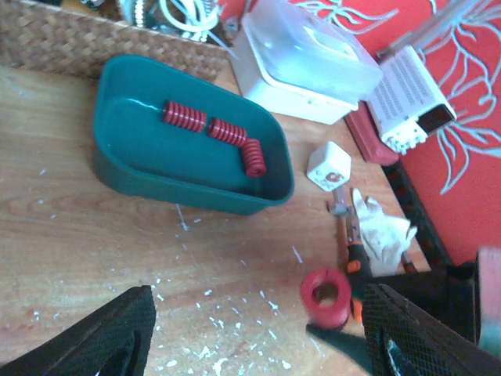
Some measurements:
1. Tell me the sideways distance I'd have to cover to line up with the large spring at (180, 115).
1. 0.102 m right 2. 0.102 m left
2. 0.102 m left
2. Approach-axis distance from fingertips to the large spring at (180, 115), please.
1. 0.605 m 2. 0.325 m 3. 0.093 m 4. 0.174 m
2. 0.325 m
3. hmm, the teal tray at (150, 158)... left of my hand or right?
1. right 2. left
2. left
